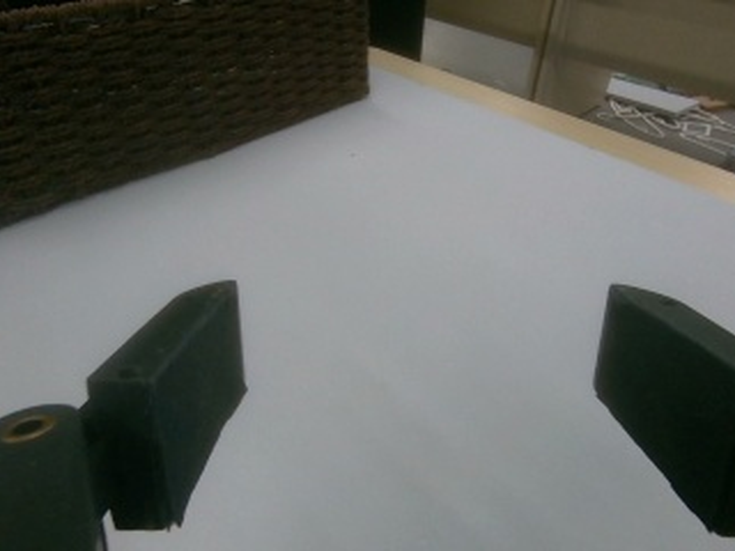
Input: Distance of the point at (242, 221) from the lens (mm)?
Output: Depth: 339 millimeters.
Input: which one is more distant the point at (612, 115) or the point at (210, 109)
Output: the point at (612, 115)
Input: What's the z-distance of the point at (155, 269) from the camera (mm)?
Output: Depth: 302 millimeters.
